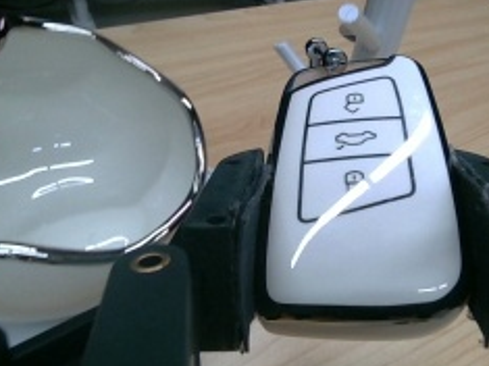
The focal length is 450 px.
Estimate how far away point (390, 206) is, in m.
0.09
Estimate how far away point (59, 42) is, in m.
0.21
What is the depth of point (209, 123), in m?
0.34
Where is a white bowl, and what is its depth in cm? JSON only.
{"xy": [38, 161], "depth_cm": 23.2}
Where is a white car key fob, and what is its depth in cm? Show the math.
Location: (361, 263)
Endpoints: (266, 212), (450, 191)
Apparent span = √((450 − 266)² + (212 − 191)²) = 185 px
Real span ≈ 3.7 cm
Distance = focal length × real span / apparent span = 450 × 3.7 / 185 = 9.0 cm
